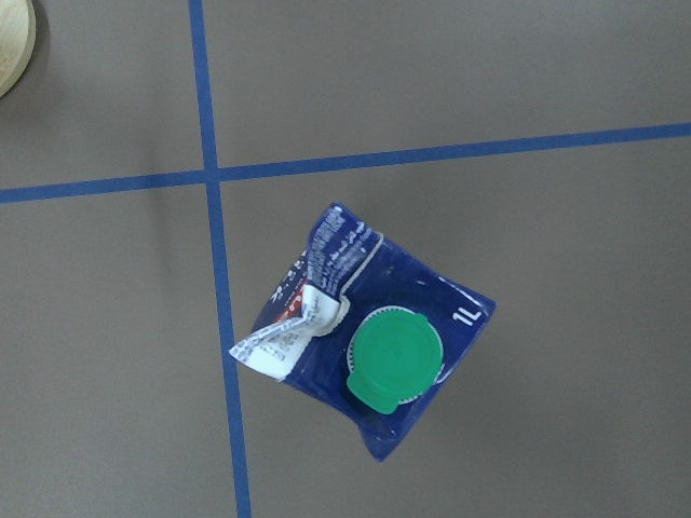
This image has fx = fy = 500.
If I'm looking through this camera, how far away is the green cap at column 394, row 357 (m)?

0.171 m.

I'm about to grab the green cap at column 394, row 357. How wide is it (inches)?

1.4 in.

